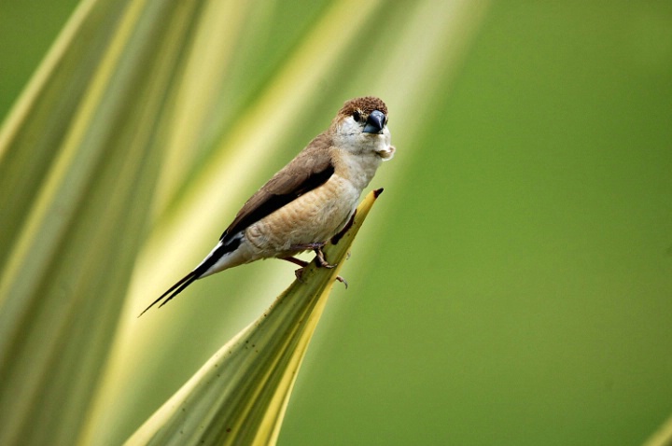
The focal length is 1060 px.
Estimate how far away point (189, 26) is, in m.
0.24
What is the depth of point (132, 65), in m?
0.23
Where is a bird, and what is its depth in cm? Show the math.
Pixel: (304, 197)
Opposite edges: (138, 316), (386, 120)
Span in pixels = sqrt((386 - 138)^2 + (316 - 120)^2) = 316 px
True span ≈ 10.6 cm
Distance from the camera = focal length * true span / span in pixels = 1060 * 10.6 / 316 = 35.6 cm
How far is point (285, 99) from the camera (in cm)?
28.1
